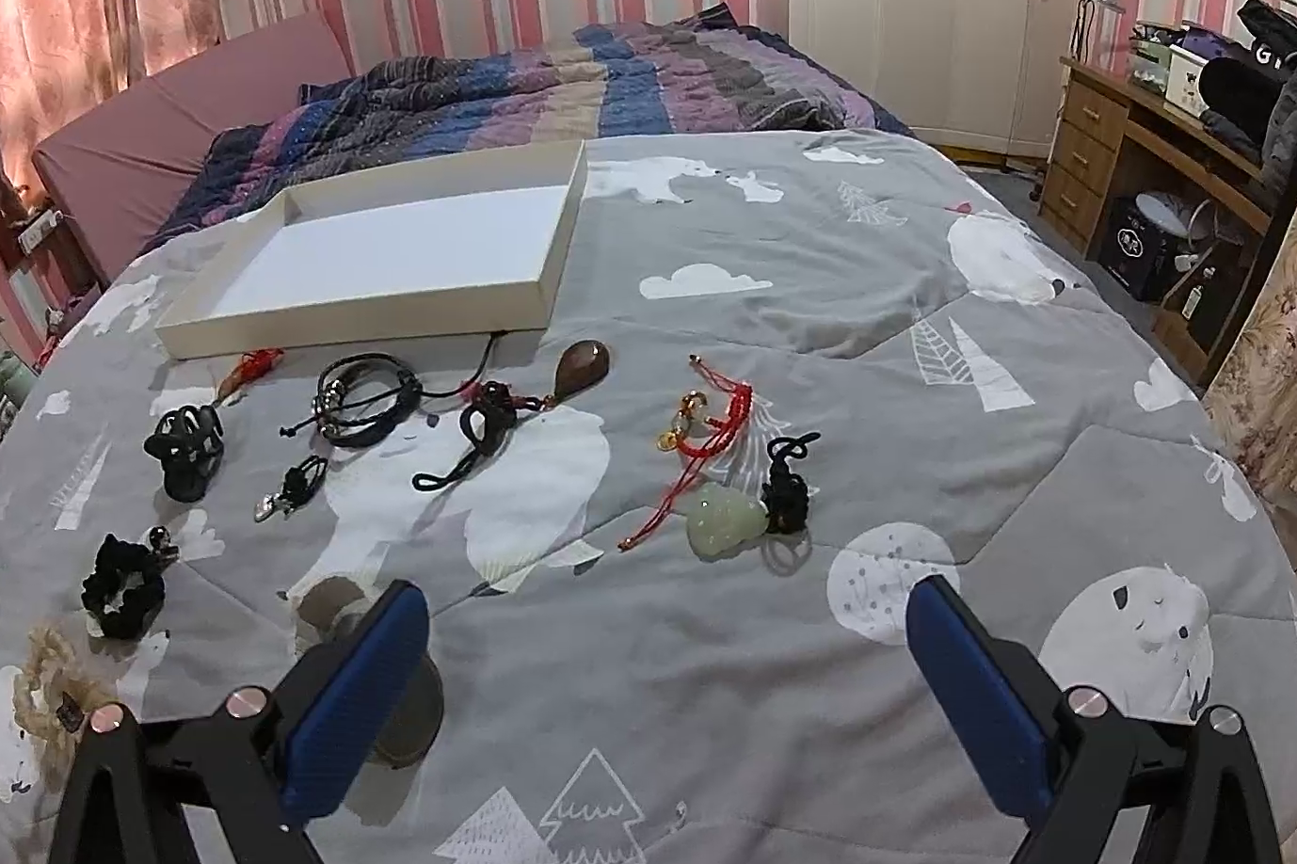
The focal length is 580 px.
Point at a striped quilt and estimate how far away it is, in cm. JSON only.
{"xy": [588, 85], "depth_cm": 151.4}
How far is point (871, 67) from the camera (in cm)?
212.6
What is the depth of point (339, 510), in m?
0.24
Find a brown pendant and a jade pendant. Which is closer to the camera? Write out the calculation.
Brown pendant: pixel (584, 367), depth ≈ 29.7 cm
Jade pendant: pixel (725, 518), depth ≈ 23.6 cm
Comparison: 23.6 < 29.7
Answer: jade pendant
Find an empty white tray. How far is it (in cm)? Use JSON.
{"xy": [362, 311], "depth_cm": 31.5}
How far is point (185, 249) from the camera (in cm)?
48.8
